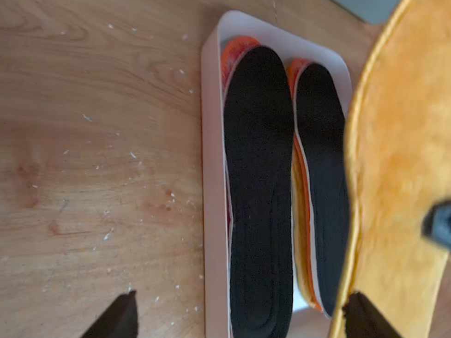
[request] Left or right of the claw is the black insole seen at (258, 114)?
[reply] right
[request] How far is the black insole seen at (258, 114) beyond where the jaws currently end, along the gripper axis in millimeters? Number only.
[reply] 183
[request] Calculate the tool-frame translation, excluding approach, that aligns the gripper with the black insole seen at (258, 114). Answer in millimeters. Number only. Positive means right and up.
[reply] [19, -20]
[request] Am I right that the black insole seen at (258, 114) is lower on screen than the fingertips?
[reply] no
